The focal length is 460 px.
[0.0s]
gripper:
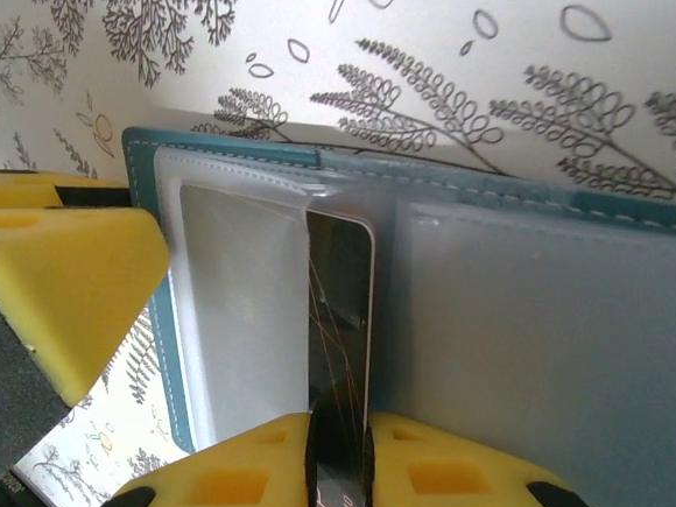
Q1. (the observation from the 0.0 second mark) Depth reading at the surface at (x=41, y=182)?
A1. 11.5 centimeters

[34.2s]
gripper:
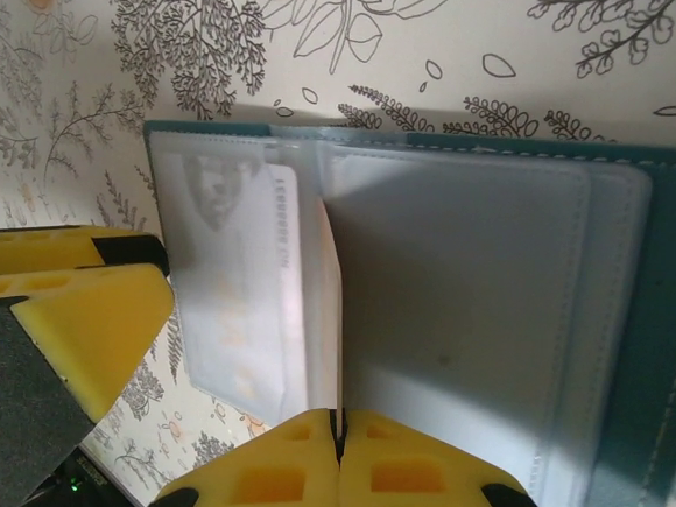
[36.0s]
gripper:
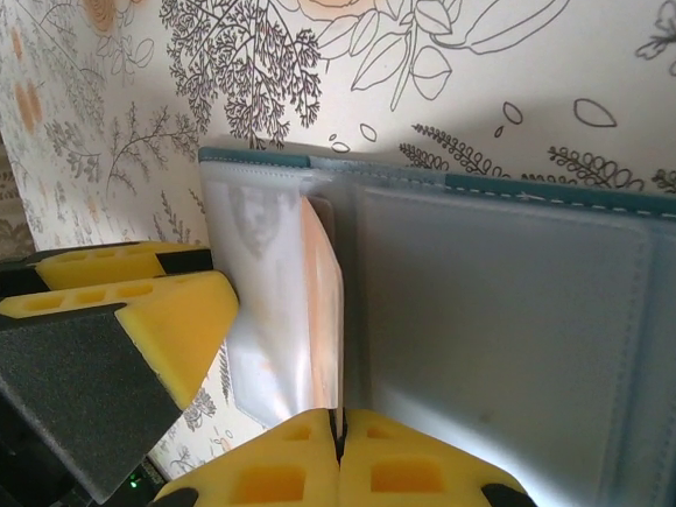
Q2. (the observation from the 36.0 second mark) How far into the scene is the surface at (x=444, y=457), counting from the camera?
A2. 7.0 centimeters

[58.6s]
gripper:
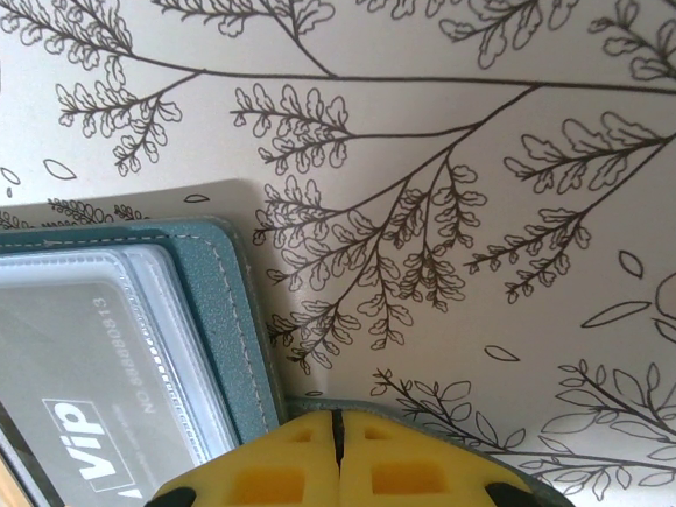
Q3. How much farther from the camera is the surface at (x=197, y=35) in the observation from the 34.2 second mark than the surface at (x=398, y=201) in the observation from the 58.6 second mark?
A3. 6.6 centimeters

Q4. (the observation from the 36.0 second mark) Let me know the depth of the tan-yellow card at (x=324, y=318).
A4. 11.2 centimeters

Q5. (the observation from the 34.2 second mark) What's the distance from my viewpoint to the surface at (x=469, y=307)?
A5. 9.8 centimeters

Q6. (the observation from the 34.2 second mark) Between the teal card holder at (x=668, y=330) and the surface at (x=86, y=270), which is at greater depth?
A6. the surface at (x=86, y=270)

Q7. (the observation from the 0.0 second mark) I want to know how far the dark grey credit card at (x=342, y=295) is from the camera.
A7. 8.0 centimeters

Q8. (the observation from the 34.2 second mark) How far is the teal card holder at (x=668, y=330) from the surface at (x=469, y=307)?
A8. 3.5 centimeters

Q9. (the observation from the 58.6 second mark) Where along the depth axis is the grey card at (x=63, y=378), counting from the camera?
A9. 9.5 centimeters

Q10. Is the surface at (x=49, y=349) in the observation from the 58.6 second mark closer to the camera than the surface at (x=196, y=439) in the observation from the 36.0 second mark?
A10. yes

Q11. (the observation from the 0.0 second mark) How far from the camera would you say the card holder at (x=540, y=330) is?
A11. 6.7 centimeters

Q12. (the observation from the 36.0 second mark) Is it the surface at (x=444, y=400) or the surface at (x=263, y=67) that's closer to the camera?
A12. the surface at (x=444, y=400)

